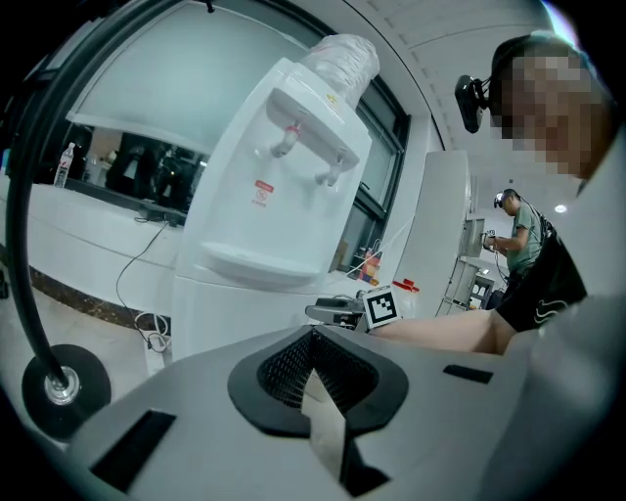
Prompt: depth of the point at (x=181, y=209)
Answer in mm. Tell me briefly.
Response: The camera sees the point at (x=181, y=209) at a depth of 620 mm.

Prompt: depth of the point at (x=331, y=281)
Answer in mm. Tell me briefly.
Response: The camera sees the point at (x=331, y=281) at a depth of 848 mm.

Prompt: depth of the point at (x=260, y=282)
Answer in mm. Tell me briefly.
Response: The camera sees the point at (x=260, y=282) at a depth of 253 mm.

